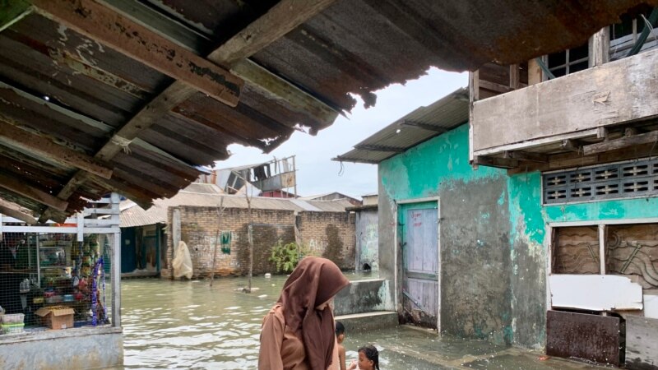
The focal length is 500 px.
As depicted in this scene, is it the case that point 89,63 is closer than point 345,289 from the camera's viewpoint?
Yes

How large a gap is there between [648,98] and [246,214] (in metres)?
19.1

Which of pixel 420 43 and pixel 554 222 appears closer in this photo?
pixel 420 43

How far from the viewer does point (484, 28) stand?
1657 mm

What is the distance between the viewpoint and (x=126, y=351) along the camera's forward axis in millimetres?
8516

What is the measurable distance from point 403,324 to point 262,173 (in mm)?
20396

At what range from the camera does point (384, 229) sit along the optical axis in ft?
36.0

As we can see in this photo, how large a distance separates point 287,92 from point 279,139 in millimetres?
586

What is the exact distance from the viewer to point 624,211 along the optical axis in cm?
695

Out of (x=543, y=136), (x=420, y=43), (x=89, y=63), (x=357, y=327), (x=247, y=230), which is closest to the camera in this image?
(x=420, y=43)

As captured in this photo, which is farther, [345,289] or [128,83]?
[345,289]

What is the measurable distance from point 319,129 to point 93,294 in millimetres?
6346

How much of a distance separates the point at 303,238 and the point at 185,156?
2153 centimetres

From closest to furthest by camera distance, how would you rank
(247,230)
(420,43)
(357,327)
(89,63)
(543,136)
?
(420,43)
(89,63)
(543,136)
(357,327)
(247,230)

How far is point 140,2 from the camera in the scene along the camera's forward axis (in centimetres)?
178

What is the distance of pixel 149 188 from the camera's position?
4398 millimetres

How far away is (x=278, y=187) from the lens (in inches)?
1143

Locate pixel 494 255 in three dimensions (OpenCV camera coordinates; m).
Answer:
(2.88, 1.22, 8.71)

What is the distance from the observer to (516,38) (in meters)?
1.67

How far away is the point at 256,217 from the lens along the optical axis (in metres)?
23.4

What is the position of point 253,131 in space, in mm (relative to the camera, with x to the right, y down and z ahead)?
(-421, -297, 2799)

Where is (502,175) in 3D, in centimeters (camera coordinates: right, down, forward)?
(301, -16, 865)

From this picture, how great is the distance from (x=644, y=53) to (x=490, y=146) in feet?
7.64
